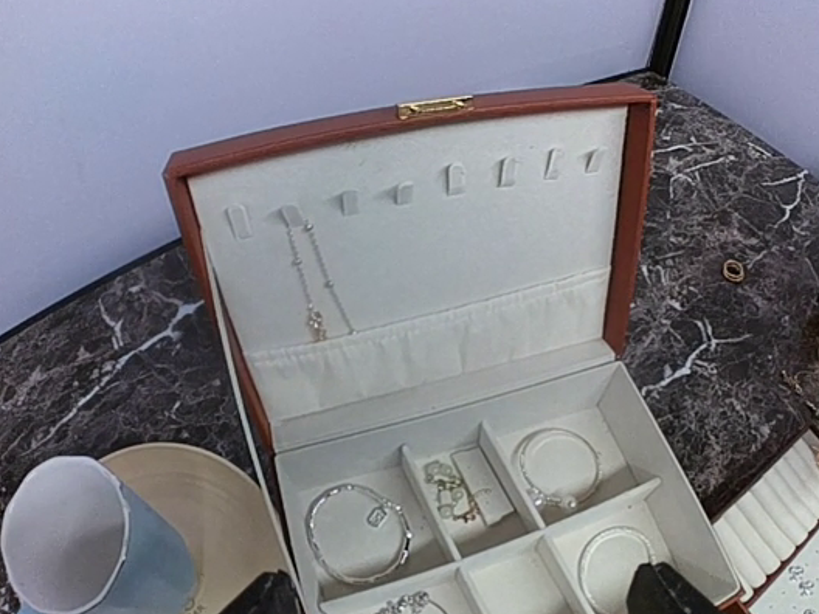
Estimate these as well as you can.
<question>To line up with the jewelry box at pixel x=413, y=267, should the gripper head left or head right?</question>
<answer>left</answer>
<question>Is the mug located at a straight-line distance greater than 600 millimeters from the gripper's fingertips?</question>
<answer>no</answer>
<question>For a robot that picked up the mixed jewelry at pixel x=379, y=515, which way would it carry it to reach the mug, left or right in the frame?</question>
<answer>left</answer>
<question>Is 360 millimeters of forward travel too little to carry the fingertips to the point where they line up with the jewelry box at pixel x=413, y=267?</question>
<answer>no</answer>
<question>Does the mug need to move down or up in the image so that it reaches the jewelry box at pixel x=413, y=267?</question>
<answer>up</answer>
